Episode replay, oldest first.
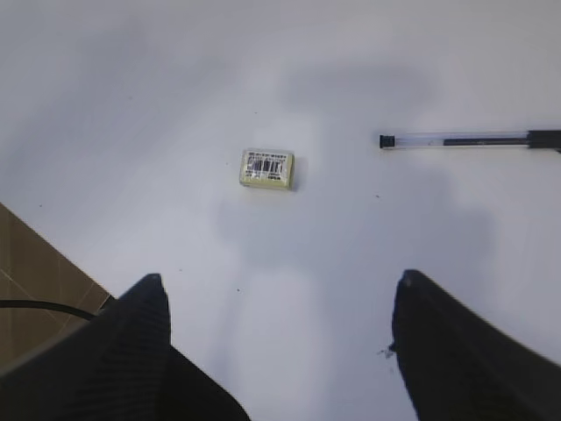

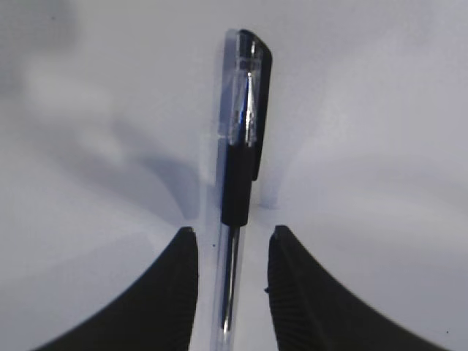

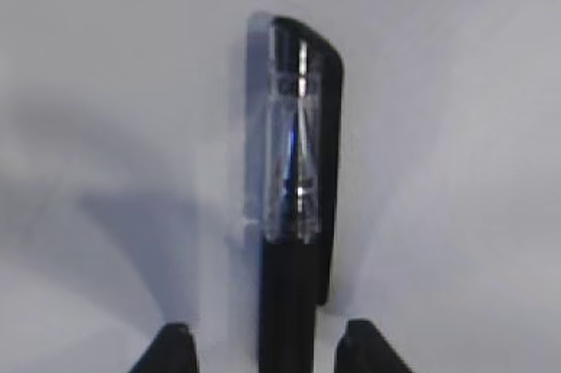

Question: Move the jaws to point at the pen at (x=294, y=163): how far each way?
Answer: Right by 6mm, up by 28mm

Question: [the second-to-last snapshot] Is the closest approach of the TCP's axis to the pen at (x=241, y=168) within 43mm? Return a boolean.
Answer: True

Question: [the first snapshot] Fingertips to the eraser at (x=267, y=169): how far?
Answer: 149mm

